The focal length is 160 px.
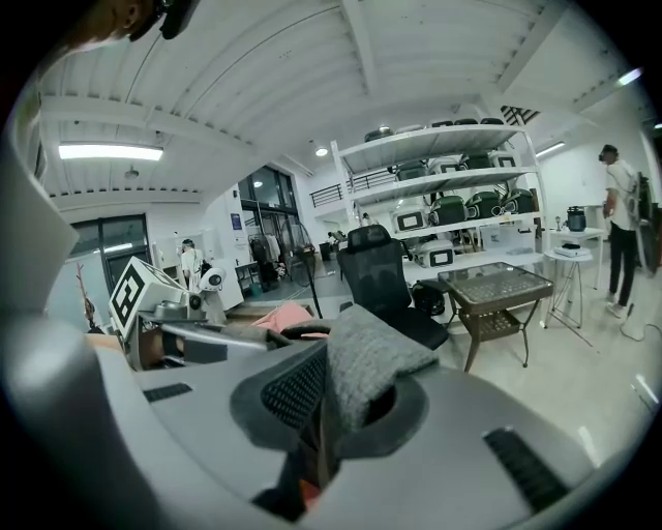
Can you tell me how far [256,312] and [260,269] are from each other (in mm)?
1842

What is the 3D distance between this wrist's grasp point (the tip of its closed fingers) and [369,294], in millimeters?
1122

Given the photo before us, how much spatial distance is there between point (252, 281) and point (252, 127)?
3490mm

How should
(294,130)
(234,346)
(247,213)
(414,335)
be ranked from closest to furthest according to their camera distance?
(234,346) < (414,335) < (294,130) < (247,213)

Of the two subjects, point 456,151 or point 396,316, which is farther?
point 456,151

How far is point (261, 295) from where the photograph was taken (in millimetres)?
3447

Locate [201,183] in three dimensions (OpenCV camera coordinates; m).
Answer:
(-2.693, -1.671, 2.438)

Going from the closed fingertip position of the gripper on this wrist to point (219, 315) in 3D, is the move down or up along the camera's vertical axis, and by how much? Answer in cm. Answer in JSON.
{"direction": "down", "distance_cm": 82.1}

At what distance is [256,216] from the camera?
15.999ft

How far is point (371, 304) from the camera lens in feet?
3.851

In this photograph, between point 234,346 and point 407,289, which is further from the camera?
point 407,289

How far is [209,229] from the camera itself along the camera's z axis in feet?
9.839

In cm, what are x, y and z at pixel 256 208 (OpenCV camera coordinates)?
(-257.4, -190.7, 480.8)

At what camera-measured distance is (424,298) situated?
58.09 inches

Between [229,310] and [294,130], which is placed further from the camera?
[229,310]

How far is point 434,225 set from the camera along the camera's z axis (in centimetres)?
136.3

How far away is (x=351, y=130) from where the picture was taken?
4392 mm

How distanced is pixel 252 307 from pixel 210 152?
2.813 metres

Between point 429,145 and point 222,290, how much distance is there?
393.1cm

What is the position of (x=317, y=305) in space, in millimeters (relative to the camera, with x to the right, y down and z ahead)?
(-192, 514, 1924)

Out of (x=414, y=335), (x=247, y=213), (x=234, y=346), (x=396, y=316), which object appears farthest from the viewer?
(x=247, y=213)

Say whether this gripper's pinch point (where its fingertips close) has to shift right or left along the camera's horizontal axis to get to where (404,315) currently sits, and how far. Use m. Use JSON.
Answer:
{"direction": "right", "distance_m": 0.547}

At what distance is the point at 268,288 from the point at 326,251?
3267 millimetres

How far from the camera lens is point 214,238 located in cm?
307.8

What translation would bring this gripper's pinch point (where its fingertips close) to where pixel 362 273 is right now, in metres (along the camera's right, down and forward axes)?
(0.238, 0.014, 1.076)

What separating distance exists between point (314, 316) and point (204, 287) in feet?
5.710

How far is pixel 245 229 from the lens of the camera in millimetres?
4030
